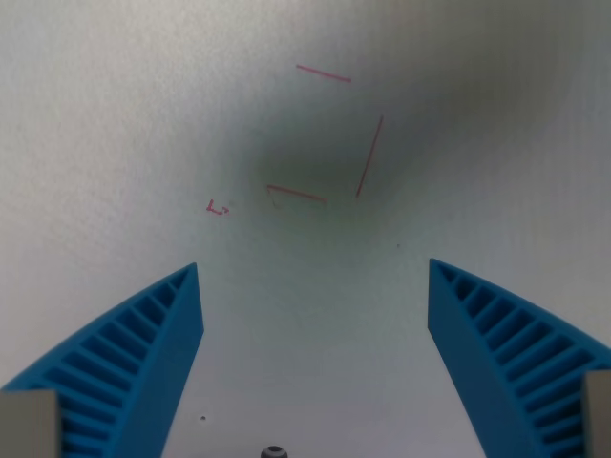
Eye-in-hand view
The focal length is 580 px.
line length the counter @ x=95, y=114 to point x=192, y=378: 17.7 cm.
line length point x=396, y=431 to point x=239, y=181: 20.8 cm.
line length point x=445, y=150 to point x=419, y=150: 1.4 cm.
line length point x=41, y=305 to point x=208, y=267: 10.7 cm.
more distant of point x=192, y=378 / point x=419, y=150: Point x=192, y=378.
